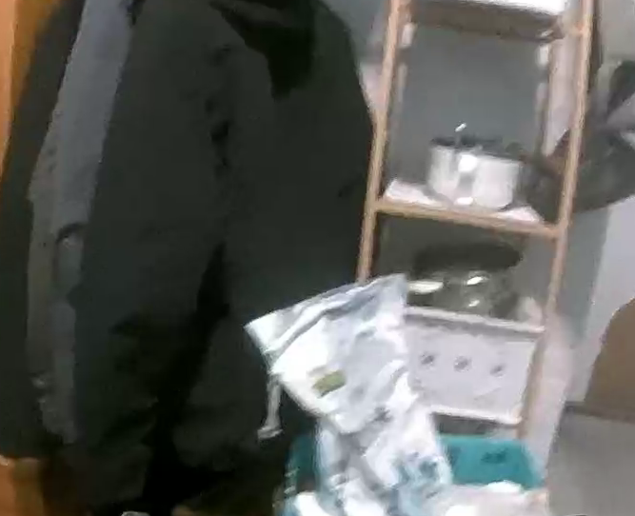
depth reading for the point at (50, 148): 693 millimeters
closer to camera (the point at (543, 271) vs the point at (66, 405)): The point at (66, 405)
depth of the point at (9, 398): 743 millimeters
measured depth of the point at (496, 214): 862 millimeters
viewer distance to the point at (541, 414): 1219 millimeters
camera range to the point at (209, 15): 699 millimeters
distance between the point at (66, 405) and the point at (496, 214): 673 millimeters
